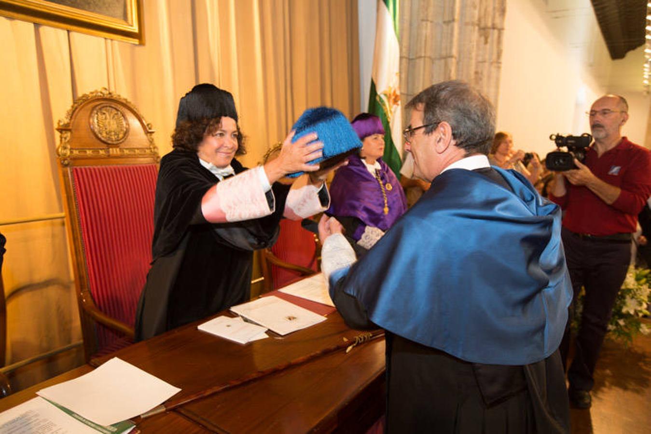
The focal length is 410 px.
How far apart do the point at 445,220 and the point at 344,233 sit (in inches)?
75.1

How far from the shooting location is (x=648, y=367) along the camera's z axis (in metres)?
3.08

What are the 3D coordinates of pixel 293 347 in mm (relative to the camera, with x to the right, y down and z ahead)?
(-106, 429, 1339)

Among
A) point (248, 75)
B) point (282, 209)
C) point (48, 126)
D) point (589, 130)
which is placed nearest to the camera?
point (282, 209)

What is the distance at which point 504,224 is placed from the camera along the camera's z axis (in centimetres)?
94

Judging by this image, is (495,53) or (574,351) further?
(495,53)

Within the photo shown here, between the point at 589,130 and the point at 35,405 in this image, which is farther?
the point at 589,130

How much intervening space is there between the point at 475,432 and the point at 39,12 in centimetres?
261

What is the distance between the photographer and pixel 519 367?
107 cm

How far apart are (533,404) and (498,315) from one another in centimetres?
31

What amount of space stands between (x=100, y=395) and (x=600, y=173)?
2.93 meters

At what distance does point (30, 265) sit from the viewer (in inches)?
86.6

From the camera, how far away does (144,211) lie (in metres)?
2.08

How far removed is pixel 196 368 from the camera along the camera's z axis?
3.93 feet

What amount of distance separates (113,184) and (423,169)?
1514 millimetres

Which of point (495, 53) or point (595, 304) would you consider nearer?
point (595, 304)

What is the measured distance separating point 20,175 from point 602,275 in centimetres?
339

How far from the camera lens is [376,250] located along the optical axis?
1.03m

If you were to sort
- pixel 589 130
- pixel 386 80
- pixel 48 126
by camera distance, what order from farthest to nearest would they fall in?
pixel 589 130 > pixel 386 80 > pixel 48 126

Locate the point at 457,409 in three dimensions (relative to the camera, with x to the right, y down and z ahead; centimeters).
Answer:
(34, 50, 106)

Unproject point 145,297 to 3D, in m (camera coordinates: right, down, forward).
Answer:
(-0.75, 0.33, 1.70)

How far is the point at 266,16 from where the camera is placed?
3277 millimetres

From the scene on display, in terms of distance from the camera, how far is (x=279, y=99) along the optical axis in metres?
3.50
